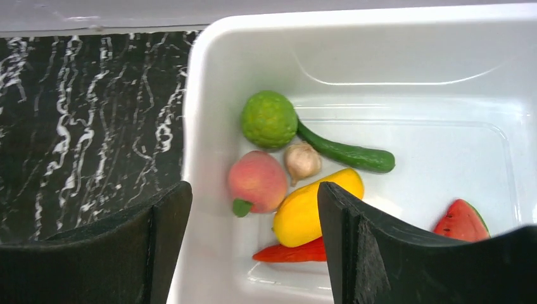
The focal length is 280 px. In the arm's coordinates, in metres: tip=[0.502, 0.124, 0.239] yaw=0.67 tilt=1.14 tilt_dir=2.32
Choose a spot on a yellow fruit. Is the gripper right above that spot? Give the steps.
Yellow fruit: pixel (297, 221)
Going straight down, the gripper lands at: (282, 207)
Offset right in the image ≈ 0.017 m
Offset up in the image ≈ -0.017 m
Image right, in the arm's axes = (cos(yaw), sin(yaw)) = (cos(0.67), sin(0.67)) = (0.784, 0.621)
Image up, in the arm's axes = (-sin(yaw), cos(yaw)) = (-0.621, 0.784)
Move = offset right · image right + offset up · image up = 0.017 · (0.784, 0.621) + (-0.017) · (-0.621, 0.784) = (0.024, -0.003) m
Target = tip + move = (0.502, 0.124) + (0.024, -0.003) = (0.526, 0.121) m
Length of the move = √(0.024² + (-0.003)²) = 0.024 m
Lined up (within 0.02 m)? 0.024 ≥ 0.02, so no
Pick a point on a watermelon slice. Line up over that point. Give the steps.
Watermelon slice: pixel (461, 225)
Going straight down, the gripper lands at: (282, 207)
Offset right in the image ≈ 0.203 m
Offset up in the image ≈ -0.023 m
Image right, in the arm's axes = (cos(yaw), sin(yaw)) = (cos(0.67), sin(0.67)) = (0.784, 0.621)
Image up, in the arm's axes = (-sin(yaw), cos(yaw)) = (-0.621, 0.784)
Move = offset right · image right + offset up · image up = 0.203 · (0.784, 0.621) + (-0.023) · (-0.621, 0.784) = (0.173, 0.108) m
Target = tip + move = (0.502, 0.124) + (0.173, 0.108) = (0.675, 0.232) m
Length of the move = √(0.173² + 0.108²) = 0.204 m
Lined up before moving (within 0.02 m)? 0.204 ≥ 0.02, so no
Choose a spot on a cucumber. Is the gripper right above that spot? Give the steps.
Cucumber: pixel (372, 159)
Going straight down, the gripper lands at: (282, 207)
Offset right in the image ≈ 0.109 m
Offset up in the image ≈ 0.055 m
Image right, in the arm's axes = (cos(yaw), sin(yaw)) = (cos(0.67), sin(0.67)) = (0.784, 0.621)
Image up, in the arm's axes = (-sin(yaw), cos(yaw)) = (-0.621, 0.784)
Move = offset right · image right + offset up · image up = 0.109 · (0.784, 0.621) + 0.055 · (-0.621, 0.784) = (0.051, 0.111) m
Target = tip + move = (0.502, 0.124) + (0.051, 0.111) = (0.553, 0.235) m
Length of the move = √(0.051² + 0.111²) = 0.122 m
Lined up (within 0.02 m)? 0.122 ≥ 0.02, so no
